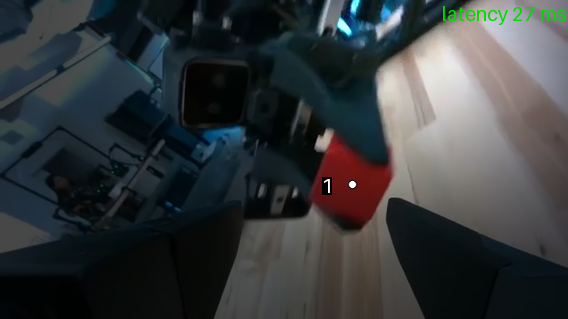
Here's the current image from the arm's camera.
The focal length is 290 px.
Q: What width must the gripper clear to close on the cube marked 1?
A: Somewhere near 1.2 inches.
